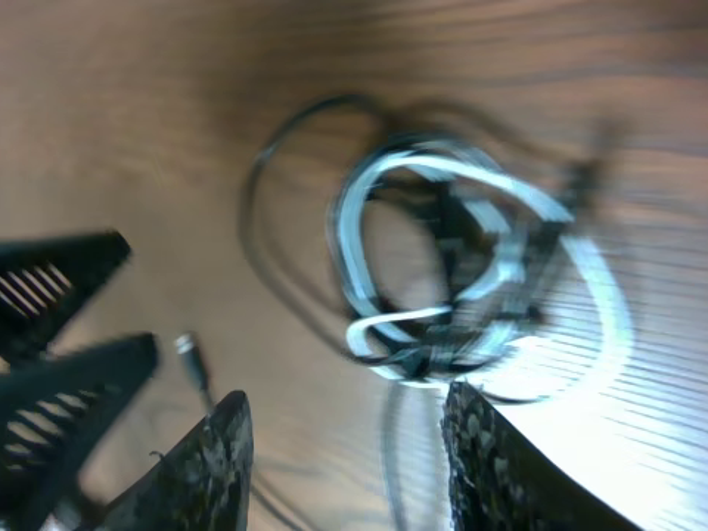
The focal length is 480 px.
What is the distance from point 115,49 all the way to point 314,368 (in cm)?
29.4

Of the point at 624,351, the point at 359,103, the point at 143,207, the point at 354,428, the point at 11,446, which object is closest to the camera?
the point at 11,446

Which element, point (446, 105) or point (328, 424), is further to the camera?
point (328, 424)

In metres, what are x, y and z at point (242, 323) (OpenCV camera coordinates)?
(-0.078, 0.041, 0.334)

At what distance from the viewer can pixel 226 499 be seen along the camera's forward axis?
84 mm

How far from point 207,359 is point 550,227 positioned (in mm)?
272

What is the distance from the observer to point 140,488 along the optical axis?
0.203 feet

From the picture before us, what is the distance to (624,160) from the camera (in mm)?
182

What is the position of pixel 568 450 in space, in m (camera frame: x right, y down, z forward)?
(0.095, 0.082, 0.215)

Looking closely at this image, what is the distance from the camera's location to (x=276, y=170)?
0.945ft

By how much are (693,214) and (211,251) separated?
279mm

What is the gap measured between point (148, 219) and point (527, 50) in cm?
30.8

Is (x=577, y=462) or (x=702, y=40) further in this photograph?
(x=577, y=462)

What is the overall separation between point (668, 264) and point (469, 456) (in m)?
0.139

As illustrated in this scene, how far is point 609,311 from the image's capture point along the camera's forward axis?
0.195m

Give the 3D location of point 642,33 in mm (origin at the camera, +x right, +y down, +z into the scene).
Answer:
(102, -82, 172)

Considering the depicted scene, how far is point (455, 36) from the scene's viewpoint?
0.691ft

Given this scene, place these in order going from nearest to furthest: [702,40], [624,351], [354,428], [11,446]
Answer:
1. [11,446]
2. [702,40]
3. [624,351]
4. [354,428]

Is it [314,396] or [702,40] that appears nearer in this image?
[702,40]

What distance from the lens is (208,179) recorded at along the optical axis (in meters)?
0.328

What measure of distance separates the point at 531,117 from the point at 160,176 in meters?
0.276

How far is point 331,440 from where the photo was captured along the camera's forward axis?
303 millimetres

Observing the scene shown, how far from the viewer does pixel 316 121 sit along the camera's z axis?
0.264 meters
